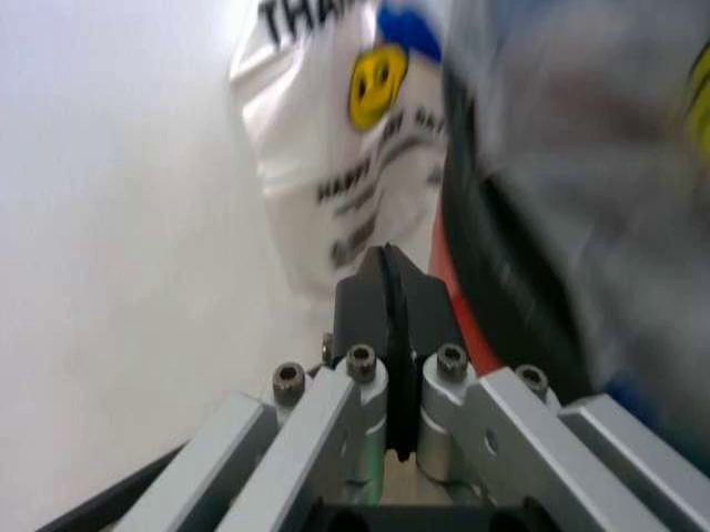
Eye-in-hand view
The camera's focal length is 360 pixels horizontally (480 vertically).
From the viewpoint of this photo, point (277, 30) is 13.1 inches away.
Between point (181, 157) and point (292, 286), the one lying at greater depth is point (292, 286).
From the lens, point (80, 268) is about 15.0 inches away.
